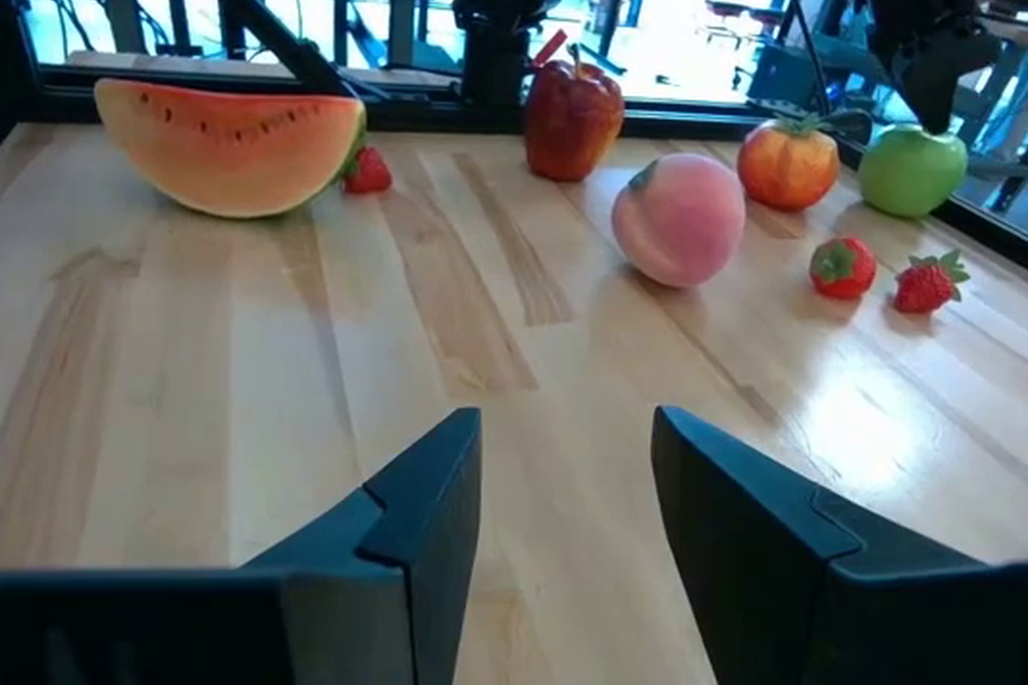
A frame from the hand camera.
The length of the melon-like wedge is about 13.2 cm.
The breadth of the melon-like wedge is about 6.8 cm.
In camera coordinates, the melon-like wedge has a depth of 35.1 cm.
